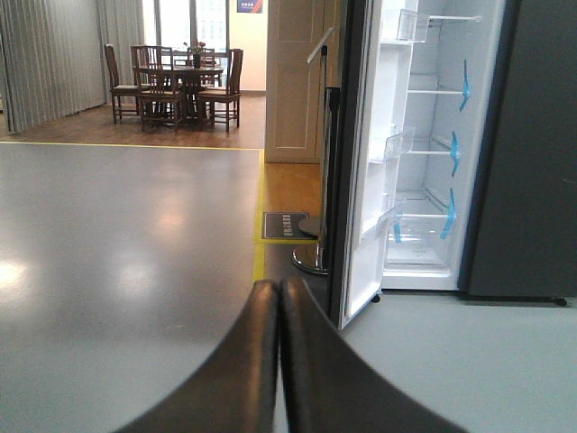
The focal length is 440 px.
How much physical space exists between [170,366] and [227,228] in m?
1.215

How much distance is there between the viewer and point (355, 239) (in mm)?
1496

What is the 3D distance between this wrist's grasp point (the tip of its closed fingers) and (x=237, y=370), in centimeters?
4.7

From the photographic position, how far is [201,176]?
374.6 centimetres

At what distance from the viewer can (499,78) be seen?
64.90 inches

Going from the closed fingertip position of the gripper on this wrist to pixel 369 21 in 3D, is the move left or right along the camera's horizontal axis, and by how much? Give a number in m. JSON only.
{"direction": "right", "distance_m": 0.263}

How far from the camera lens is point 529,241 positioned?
71.43 inches

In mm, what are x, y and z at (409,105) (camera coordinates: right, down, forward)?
(638, -443, 2164)

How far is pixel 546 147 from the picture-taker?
169.8 cm

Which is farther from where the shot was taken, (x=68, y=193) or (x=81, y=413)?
(x=68, y=193)

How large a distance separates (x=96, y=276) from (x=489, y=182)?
173.4 centimetres

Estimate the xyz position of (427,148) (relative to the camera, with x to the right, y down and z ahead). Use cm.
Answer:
(74.4, -24.0, 222.0)

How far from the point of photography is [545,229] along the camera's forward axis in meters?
1.801

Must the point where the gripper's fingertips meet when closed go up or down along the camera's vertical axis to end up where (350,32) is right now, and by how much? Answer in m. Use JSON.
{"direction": "up", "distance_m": 0.515}

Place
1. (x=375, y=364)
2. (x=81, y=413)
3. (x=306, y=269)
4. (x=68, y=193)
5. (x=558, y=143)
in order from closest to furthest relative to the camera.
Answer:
(x=81, y=413) < (x=375, y=364) < (x=558, y=143) < (x=306, y=269) < (x=68, y=193)

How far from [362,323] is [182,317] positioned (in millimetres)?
702

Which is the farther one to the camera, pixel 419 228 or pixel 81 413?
pixel 419 228

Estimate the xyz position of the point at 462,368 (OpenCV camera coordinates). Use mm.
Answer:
(613, 573, 1495)

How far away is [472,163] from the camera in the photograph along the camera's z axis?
1.783m

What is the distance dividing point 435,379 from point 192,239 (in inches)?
57.74

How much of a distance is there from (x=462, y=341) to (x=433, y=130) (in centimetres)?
100.5

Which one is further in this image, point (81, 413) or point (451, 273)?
point (451, 273)

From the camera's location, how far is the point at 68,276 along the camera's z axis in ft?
6.765

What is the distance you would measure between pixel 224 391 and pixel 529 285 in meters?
2.125

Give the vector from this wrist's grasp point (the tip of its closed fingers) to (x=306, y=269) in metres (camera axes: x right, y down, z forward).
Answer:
(0.134, 0.316, 2.000)

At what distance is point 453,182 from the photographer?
194.6 cm

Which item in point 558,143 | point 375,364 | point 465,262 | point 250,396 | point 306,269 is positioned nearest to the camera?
point 250,396
